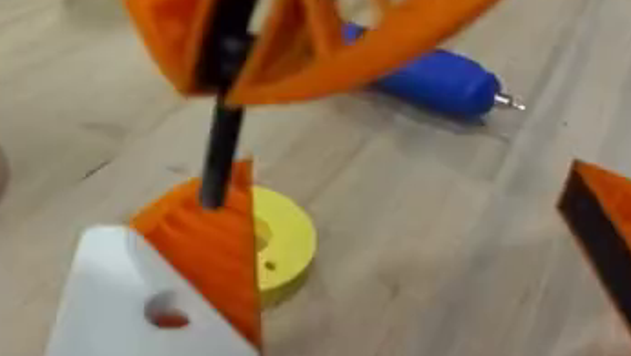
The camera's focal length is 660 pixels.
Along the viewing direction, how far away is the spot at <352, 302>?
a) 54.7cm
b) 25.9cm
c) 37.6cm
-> c)
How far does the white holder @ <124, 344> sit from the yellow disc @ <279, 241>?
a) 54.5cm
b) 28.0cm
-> b)
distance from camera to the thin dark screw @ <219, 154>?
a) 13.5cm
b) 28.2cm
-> a)
